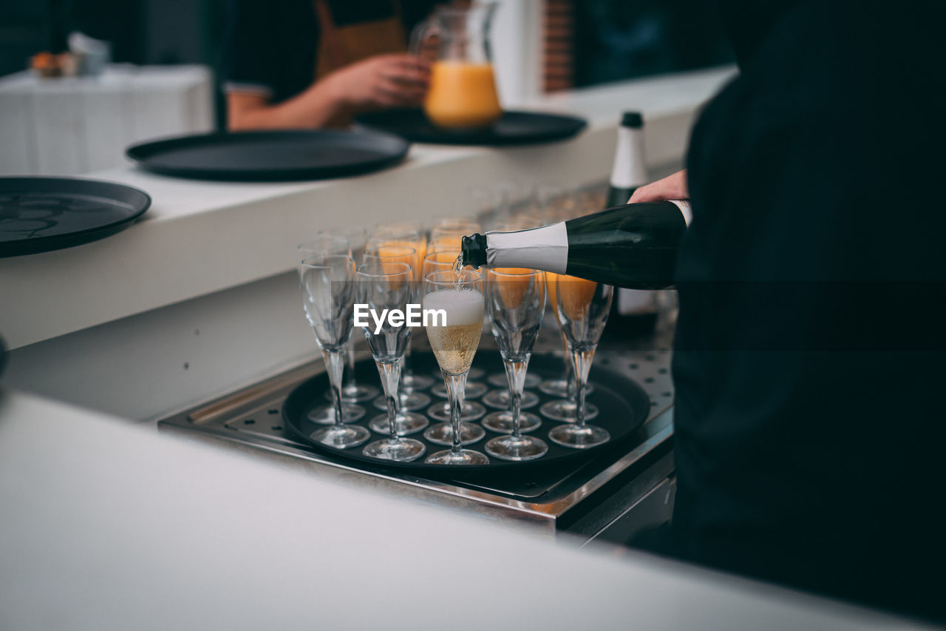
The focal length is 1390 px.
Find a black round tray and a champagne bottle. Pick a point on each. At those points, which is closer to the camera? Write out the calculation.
Black round tray: pixel (607, 398), depth ≈ 164.0 cm
Champagne bottle: pixel (593, 245), depth ≈ 137.9 cm
Depths: 137.9 < 164.0
Closer to the camera: champagne bottle
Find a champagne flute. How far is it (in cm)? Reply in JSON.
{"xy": [389, 348], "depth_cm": 142.3}
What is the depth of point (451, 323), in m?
1.367
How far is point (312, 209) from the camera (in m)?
1.781
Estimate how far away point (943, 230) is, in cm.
105.6
